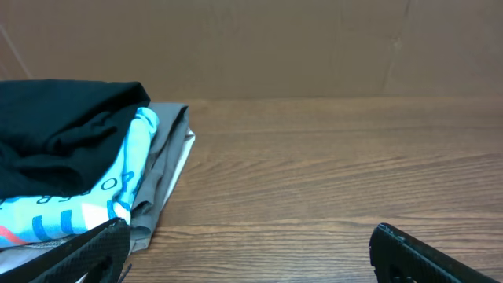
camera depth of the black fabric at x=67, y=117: 27.0 centimetres
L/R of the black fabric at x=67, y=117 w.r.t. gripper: left
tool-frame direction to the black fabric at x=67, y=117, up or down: down
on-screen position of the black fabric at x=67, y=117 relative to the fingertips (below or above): above
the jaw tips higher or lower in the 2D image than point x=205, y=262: higher
